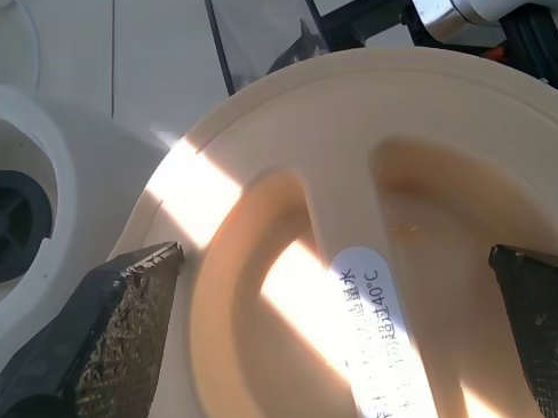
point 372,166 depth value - 4.0in
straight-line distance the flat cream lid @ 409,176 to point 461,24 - 1.9in
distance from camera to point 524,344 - 3.5in
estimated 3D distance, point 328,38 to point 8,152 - 4.9in
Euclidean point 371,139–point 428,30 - 2.0in
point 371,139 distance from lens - 4.1in
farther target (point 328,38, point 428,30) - point 328,38
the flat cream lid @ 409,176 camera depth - 4.3in
